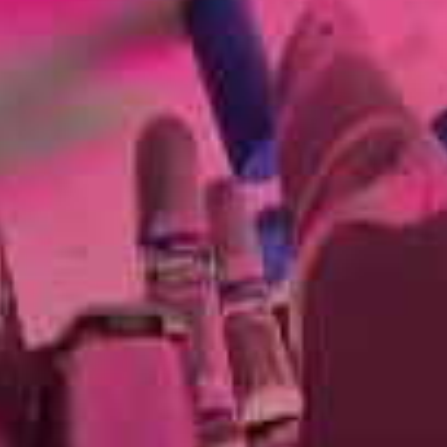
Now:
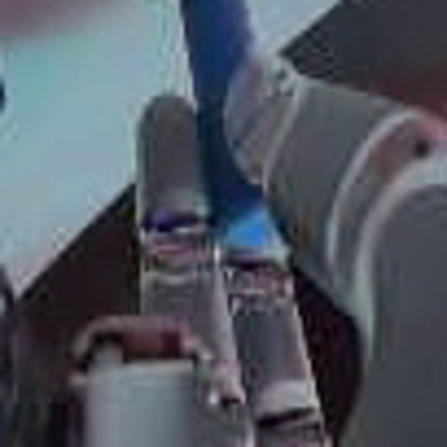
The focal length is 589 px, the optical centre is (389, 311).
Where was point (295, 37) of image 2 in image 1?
out of view
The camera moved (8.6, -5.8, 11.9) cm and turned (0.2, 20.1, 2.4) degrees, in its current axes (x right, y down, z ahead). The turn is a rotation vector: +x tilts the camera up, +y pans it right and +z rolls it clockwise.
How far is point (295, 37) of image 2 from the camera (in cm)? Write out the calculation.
Match in image 1: out of view, so can't triangulate
Depth by eye ≈ 22.5 cm
